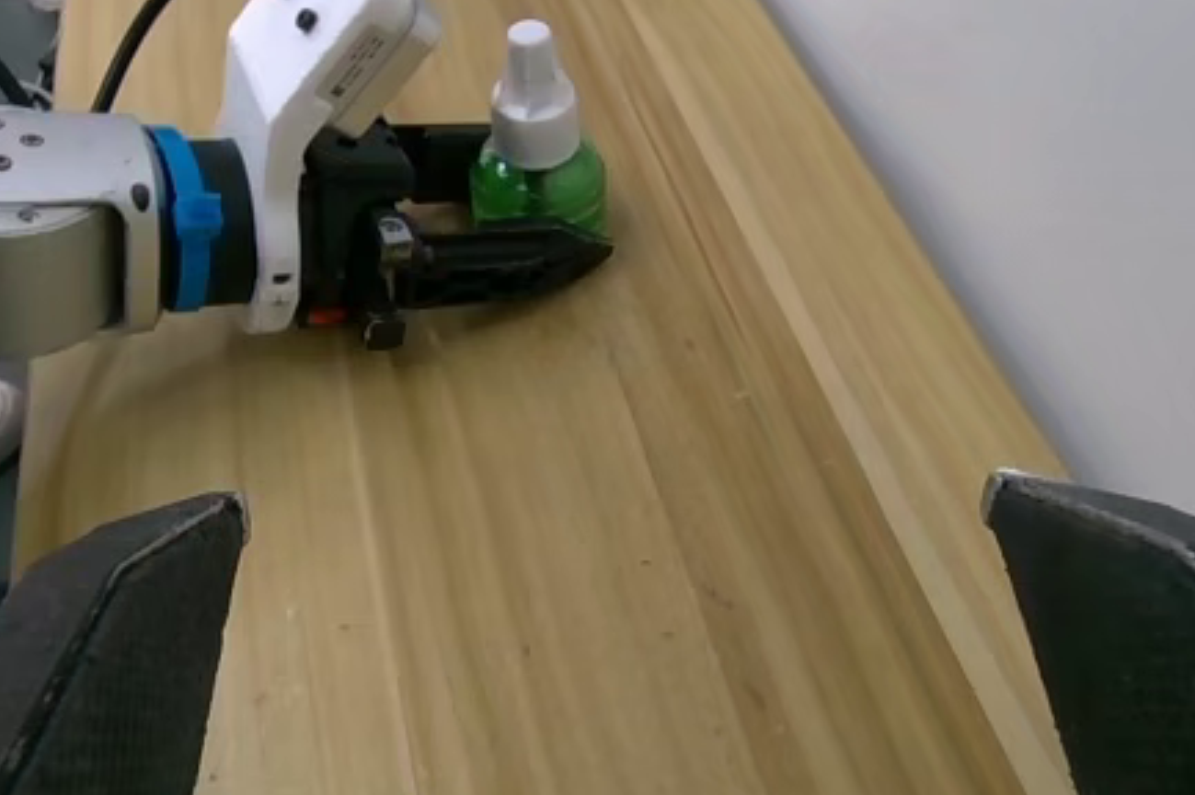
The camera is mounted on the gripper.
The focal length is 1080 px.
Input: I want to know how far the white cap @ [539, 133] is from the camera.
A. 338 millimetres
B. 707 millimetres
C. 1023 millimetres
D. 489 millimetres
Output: A. 338 millimetres
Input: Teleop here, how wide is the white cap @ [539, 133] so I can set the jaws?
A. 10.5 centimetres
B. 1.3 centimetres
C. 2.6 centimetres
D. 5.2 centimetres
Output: C. 2.6 centimetres
